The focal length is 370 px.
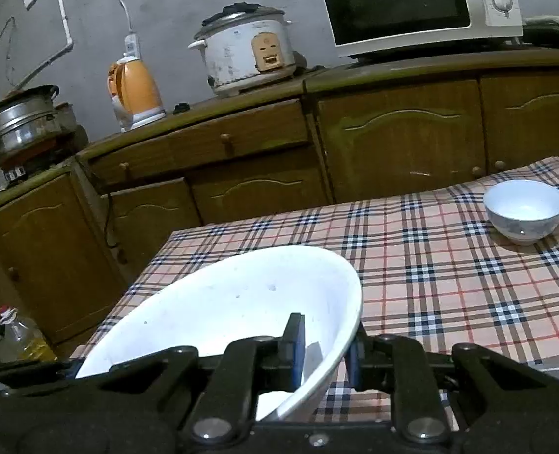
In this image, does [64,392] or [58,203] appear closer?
[64,392]

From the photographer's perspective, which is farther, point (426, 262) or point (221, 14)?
point (221, 14)

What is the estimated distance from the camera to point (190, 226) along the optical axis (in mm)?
1068

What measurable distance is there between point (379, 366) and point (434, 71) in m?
0.763

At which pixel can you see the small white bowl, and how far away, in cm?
(524, 209), 48.1 cm

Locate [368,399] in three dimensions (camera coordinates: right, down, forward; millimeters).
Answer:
(84, 170, 326)

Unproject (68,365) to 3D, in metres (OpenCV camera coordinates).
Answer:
(-0.118, 0.074, 0.167)

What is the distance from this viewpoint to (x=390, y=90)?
74.1 centimetres

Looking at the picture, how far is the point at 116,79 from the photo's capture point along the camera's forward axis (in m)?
1.002

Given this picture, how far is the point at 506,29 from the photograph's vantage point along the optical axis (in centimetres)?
63.9

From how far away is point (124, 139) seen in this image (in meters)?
1.001

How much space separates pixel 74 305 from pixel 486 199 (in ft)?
4.304

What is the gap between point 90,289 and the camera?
1193 millimetres

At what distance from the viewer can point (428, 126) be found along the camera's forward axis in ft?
2.463

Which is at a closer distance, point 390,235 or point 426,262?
point 426,262

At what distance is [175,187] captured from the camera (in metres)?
1.020

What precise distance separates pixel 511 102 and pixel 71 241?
135.3 centimetres

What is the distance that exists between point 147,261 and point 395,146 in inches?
34.44
